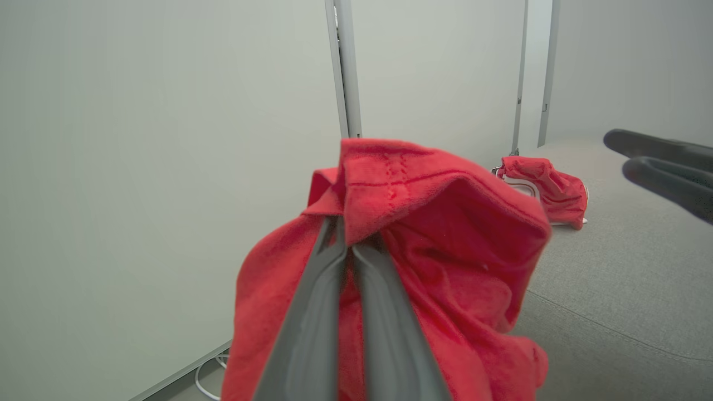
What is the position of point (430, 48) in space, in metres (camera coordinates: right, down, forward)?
(0.248, -0.481, 0.901)

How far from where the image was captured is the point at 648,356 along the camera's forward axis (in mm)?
286

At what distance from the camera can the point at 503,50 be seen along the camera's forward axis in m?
1.19

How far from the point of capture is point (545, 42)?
1.21 meters

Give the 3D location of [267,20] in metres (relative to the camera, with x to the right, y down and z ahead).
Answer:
(-0.191, -0.369, 0.576)

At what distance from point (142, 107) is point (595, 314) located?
0.77 metres

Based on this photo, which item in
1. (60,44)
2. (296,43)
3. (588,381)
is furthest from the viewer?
(296,43)

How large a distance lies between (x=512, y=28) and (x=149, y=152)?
4.751 feet

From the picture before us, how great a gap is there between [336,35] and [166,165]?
49.9cm

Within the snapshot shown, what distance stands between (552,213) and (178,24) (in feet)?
2.45

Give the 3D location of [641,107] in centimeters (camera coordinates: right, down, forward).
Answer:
(108.5, -32.1, 98.3)

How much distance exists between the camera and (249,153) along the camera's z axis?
0.62 metres

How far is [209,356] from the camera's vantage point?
2.163 ft

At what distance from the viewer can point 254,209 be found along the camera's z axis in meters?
0.65

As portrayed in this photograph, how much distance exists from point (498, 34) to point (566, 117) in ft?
1.67

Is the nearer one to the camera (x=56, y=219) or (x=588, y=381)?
(x=588, y=381)

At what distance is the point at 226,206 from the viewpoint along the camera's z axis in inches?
24.07

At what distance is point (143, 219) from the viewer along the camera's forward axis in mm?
516

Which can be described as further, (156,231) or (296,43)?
(296,43)

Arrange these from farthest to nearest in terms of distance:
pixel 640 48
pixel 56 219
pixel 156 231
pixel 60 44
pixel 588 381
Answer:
pixel 640 48 → pixel 156 231 → pixel 56 219 → pixel 60 44 → pixel 588 381

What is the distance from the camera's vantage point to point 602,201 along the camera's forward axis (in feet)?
1.72

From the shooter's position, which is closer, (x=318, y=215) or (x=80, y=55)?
(x=318, y=215)

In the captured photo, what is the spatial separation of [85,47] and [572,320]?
2.704 feet
